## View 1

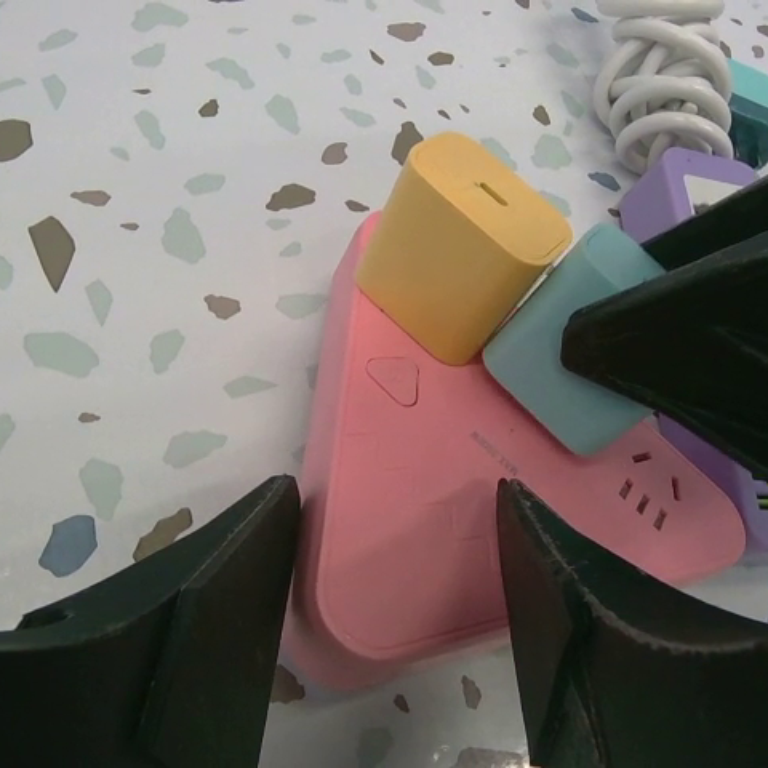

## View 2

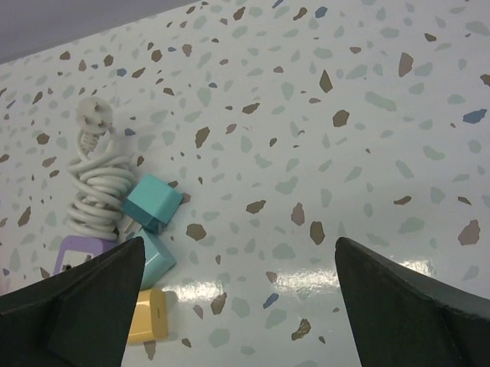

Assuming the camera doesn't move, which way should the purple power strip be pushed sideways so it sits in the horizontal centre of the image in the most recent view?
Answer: right
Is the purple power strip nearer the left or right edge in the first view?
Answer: right
